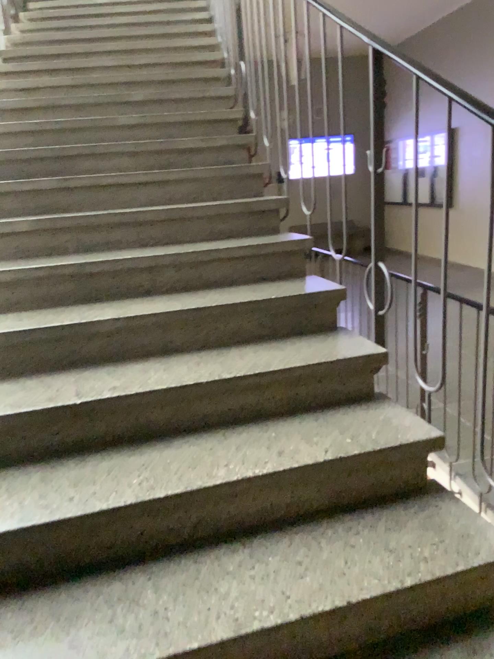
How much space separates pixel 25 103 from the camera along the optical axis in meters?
3.33

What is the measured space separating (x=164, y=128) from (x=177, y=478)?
7.51 feet

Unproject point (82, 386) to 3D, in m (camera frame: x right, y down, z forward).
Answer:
(-0.48, 0.19, 1.61)

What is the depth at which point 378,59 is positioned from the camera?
162 centimetres

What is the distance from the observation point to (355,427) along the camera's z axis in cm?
159

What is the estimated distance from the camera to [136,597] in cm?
119

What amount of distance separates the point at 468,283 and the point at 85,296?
4.41ft

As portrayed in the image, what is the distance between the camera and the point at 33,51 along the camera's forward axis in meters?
4.12

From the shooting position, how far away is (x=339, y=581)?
1193 mm

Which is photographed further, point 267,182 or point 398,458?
point 267,182

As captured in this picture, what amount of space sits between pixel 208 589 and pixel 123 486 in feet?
1.06

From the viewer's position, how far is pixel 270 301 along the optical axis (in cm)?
193

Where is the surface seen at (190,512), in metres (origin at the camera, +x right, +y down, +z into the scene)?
(-0.14, 0.47, 1.35)

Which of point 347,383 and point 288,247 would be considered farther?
point 288,247

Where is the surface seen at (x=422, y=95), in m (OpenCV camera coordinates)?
(0.47, -0.61, 1.46)

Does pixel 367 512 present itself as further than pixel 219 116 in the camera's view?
No

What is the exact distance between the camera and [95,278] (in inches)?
81.1

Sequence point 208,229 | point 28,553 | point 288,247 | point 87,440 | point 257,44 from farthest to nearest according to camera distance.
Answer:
point 257,44
point 208,229
point 288,247
point 87,440
point 28,553

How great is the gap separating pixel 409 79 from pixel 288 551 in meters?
1.28

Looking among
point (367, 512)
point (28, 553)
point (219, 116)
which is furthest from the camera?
point (219, 116)

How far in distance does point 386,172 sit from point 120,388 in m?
0.99

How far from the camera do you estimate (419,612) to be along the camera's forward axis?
49.2 inches

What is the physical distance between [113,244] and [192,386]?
973mm
